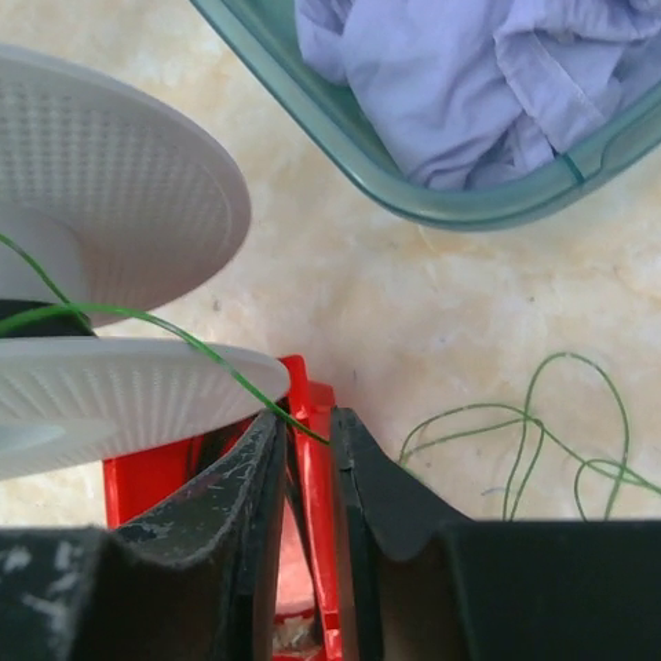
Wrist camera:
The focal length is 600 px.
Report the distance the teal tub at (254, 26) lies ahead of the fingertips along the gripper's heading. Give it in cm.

26.0 centimetres.

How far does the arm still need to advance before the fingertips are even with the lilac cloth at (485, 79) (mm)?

222 millimetres.

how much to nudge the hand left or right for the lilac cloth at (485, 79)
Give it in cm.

8.8 centimetres right.

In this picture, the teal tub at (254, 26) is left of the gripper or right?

Left.

